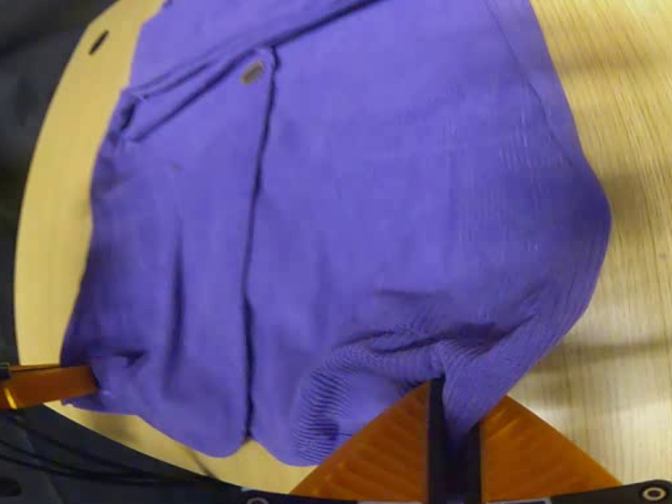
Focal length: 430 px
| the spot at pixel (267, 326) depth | 23.1 cm. |
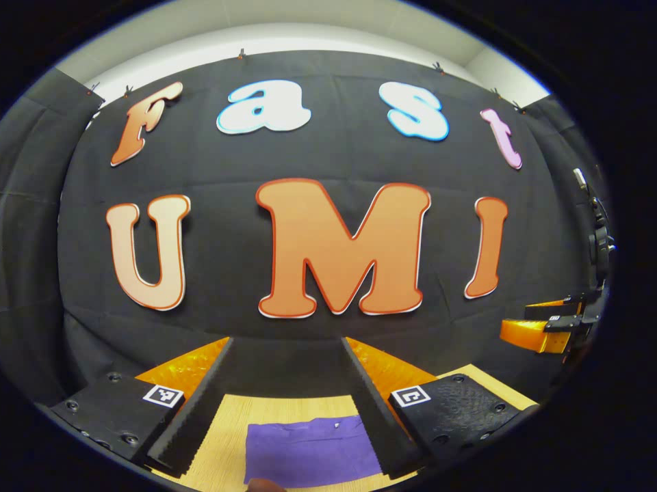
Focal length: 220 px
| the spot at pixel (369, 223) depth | 41.4 cm. |
